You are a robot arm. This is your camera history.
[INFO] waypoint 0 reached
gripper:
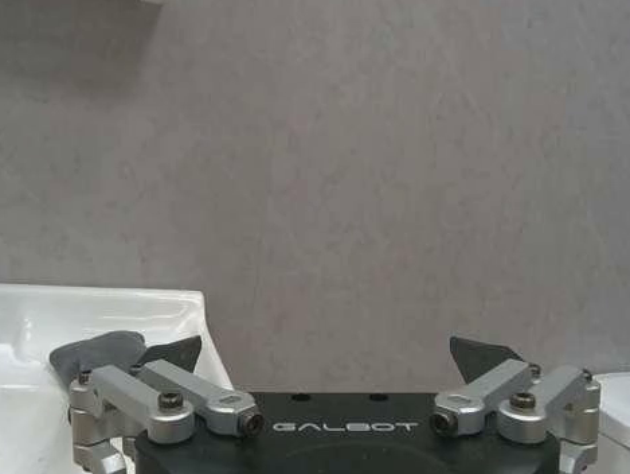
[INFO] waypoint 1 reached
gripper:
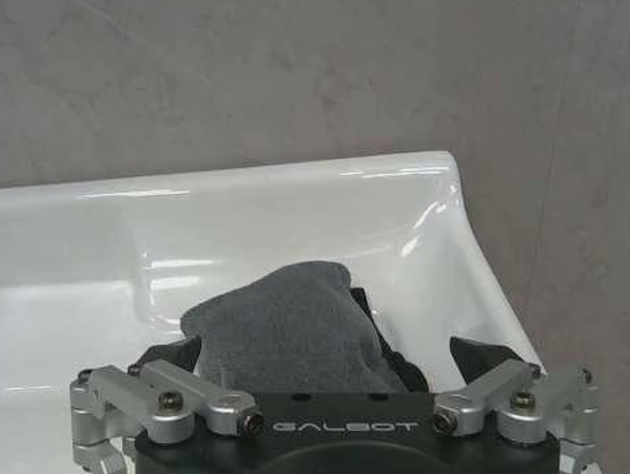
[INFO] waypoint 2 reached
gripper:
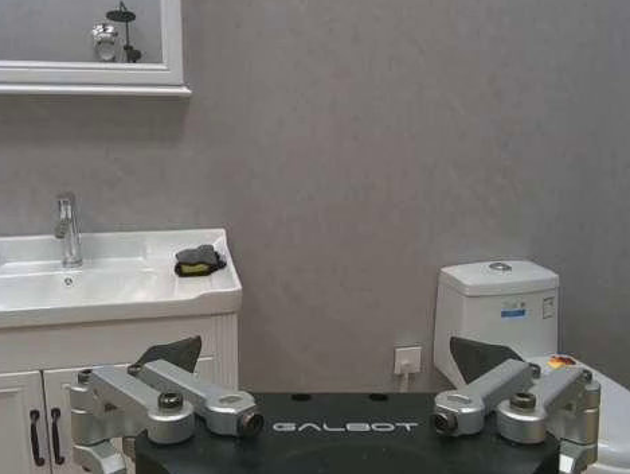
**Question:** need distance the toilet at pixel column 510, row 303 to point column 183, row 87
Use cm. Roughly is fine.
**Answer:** 110 centimeters

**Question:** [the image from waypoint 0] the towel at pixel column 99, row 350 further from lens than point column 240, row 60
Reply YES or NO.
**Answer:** NO

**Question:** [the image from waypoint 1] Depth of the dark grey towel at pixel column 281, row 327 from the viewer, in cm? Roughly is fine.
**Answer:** 26 centimeters

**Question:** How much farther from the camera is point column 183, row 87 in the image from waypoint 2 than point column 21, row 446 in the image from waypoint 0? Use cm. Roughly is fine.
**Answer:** 76 centimeters

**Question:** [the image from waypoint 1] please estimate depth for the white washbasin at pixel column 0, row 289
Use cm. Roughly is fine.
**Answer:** 37 centimeters

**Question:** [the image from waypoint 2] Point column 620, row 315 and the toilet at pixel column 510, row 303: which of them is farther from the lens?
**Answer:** Point column 620, row 315

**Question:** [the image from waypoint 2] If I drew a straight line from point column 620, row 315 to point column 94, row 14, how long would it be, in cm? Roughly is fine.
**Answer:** 194 centimeters

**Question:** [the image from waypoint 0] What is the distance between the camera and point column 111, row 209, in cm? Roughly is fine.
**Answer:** 66 centimeters

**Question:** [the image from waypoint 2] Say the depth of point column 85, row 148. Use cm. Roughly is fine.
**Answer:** 135 centimeters

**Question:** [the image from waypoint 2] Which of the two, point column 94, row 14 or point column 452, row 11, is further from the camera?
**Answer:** Point column 452, row 11

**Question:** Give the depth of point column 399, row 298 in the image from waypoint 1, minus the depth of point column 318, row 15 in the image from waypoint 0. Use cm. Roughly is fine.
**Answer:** -38 centimeters

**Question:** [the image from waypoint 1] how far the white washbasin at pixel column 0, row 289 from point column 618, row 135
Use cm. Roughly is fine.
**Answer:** 45 centimeters

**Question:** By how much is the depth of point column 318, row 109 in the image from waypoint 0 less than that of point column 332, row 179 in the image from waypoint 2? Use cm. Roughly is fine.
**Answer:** 80 centimeters

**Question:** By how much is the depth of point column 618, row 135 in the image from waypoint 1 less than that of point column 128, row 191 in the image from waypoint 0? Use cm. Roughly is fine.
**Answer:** 30 centimeters

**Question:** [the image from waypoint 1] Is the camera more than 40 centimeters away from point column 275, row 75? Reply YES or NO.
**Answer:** NO

